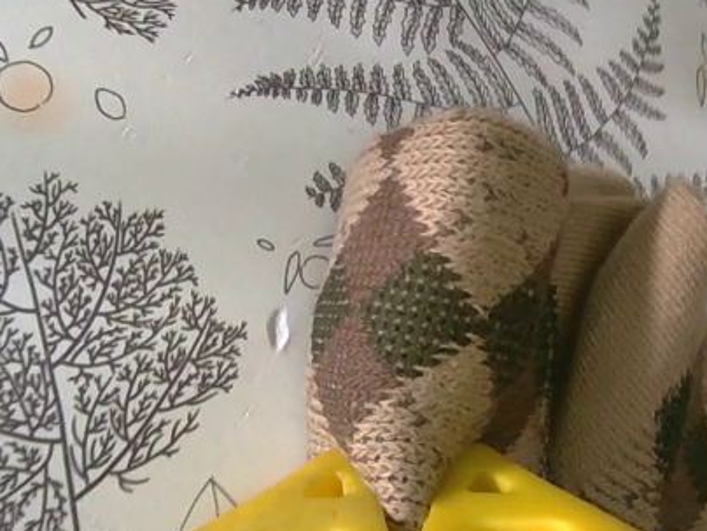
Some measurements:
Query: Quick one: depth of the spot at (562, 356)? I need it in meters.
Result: 0.11
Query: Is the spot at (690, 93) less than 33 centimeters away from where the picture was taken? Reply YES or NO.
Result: YES
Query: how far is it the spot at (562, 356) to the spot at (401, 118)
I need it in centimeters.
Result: 5
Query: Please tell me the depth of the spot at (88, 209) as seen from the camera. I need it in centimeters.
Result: 11
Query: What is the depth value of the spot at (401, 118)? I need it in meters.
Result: 0.13
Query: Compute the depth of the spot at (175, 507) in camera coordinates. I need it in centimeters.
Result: 11
